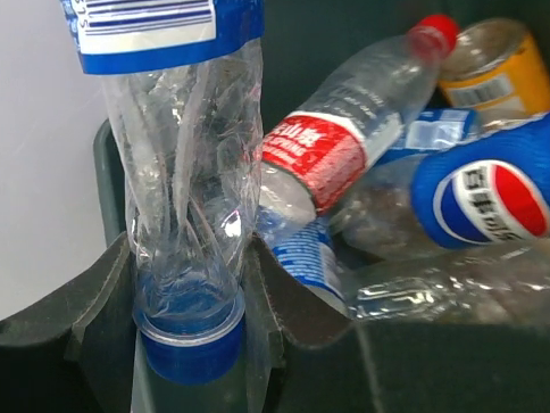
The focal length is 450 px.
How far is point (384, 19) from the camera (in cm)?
31.7
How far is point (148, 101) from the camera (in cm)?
9.2
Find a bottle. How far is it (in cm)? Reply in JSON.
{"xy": [322, 147], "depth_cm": 25.7}
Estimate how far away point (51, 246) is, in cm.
33.7
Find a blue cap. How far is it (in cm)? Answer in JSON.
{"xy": [189, 360], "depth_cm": 11.7}
